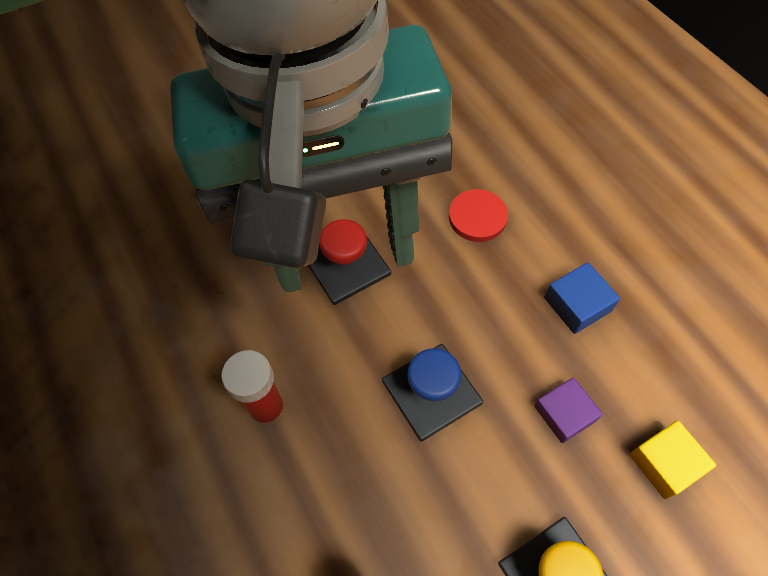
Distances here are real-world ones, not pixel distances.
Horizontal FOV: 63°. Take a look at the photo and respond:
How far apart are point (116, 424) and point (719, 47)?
4.374ft

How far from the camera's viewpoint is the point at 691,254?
56.0cm

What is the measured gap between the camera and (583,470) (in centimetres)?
47.2

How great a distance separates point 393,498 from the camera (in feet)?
1.525

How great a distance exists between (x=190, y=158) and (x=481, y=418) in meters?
0.332

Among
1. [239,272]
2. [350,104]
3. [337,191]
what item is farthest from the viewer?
[239,272]

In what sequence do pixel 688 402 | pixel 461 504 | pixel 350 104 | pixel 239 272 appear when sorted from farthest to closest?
1. pixel 239 272
2. pixel 688 402
3. pixel 461 504
4. pixel 350 104

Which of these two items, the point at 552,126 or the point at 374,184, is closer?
the point at 374,184

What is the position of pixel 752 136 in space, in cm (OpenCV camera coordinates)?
(36.9, -15.2, 62.4)

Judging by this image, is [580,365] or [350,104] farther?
[580,365]

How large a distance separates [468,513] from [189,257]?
327mm

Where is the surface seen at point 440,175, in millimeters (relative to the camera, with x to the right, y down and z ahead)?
(55, -110, 608)

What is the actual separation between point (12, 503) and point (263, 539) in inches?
7.61

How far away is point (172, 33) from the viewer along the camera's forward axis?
0.713 meters

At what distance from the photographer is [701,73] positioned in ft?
2.189

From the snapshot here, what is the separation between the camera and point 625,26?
70.4 centimetres

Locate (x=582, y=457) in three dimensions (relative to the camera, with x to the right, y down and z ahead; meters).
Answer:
(0.152, 0.130, 0.476)

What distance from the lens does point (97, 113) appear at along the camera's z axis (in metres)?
0.656

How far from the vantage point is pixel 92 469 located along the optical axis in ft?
1.572

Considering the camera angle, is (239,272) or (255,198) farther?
(239,272)

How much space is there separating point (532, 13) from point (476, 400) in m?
0.473

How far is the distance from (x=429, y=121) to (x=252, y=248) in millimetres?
104

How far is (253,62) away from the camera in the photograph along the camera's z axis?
0.219m
